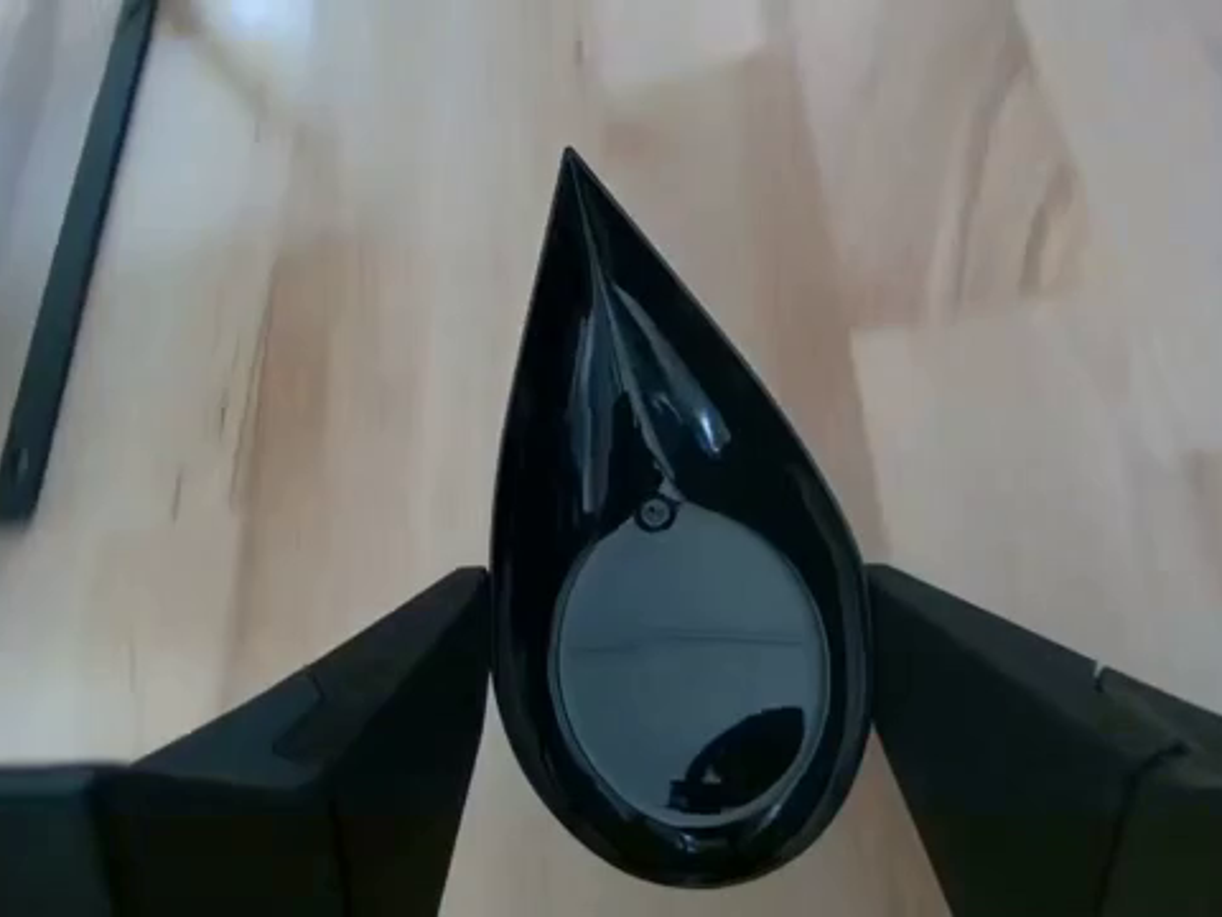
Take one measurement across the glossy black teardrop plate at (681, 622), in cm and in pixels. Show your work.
Physical size ≈ 4.3 cm
Edge pixels: (494, 521), (837, 513)
Apparent size = sqrt((837 - 494)^2 + (521 - 513)^2) = 343 px
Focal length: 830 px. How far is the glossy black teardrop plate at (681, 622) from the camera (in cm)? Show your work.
Depth = focal length * physical size / apparent size = 830 * 4.3 / 343 = 10.4 cm
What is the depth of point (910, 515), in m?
0.15
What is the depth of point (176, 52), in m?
0.28
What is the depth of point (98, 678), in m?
0.19
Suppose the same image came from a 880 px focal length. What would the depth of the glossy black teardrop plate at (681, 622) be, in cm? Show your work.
Depth = focal length * physical size / apparent size = 880 * 4.3 / 343 = 11.0 cm
